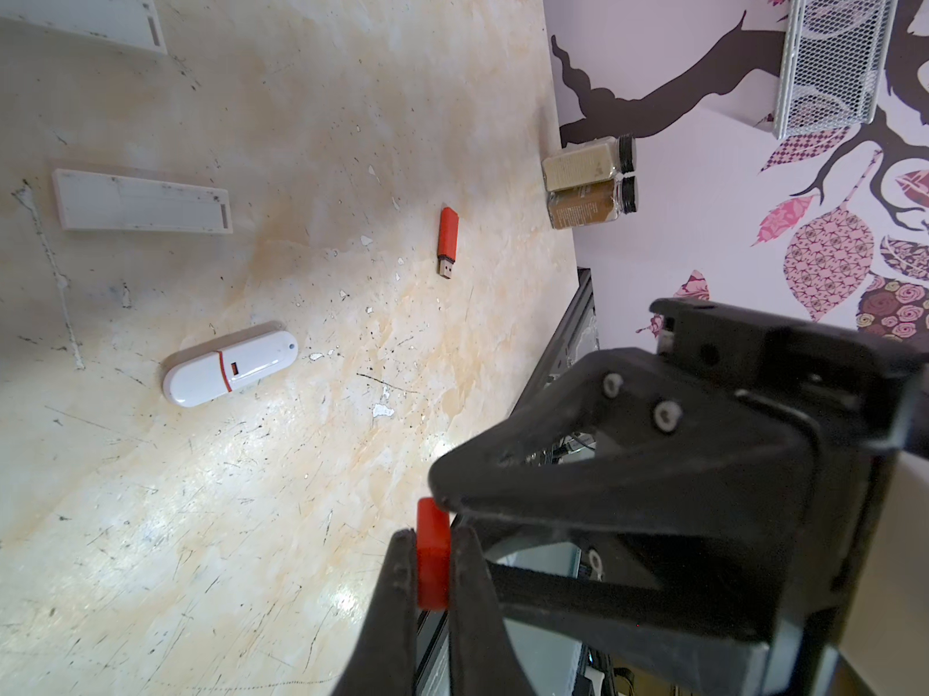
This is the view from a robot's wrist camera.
The red drive @ (449, 242), left of the hand or right of it?
=> Right
In which direction and by how much should the end effector translate sideways to align with the red cap @ (432, 566) (cm)?
=> 0.1 centimeters to the right
How far is the red drive @ (449, 242) beyond where the jaws currently end, along the gripper axis (cm)?
=> 25.4 centimeters
